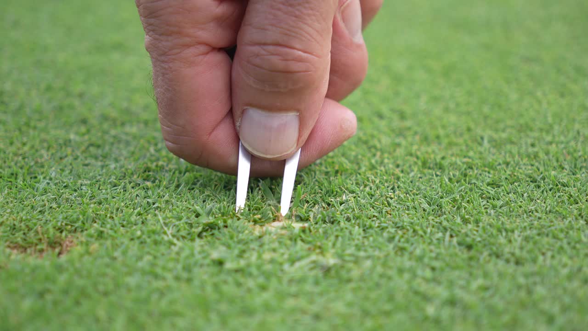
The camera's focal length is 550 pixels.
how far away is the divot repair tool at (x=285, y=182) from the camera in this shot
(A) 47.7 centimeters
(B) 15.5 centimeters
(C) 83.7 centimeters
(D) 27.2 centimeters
B

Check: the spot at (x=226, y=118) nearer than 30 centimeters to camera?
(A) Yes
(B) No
A

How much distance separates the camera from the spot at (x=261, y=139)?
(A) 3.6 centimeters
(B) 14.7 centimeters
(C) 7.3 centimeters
B

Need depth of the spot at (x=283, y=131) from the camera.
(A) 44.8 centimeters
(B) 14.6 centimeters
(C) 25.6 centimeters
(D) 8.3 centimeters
B

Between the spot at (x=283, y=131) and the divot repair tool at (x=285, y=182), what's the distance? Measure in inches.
0.7 inches

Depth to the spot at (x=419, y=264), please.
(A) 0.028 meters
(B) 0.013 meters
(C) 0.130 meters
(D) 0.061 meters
C

